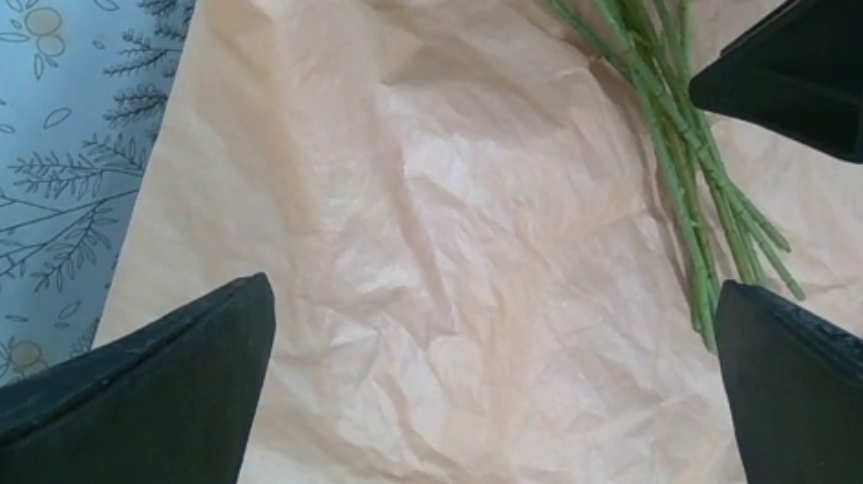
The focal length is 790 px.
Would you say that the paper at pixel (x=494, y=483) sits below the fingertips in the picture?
yes

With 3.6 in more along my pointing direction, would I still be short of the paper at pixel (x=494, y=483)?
no

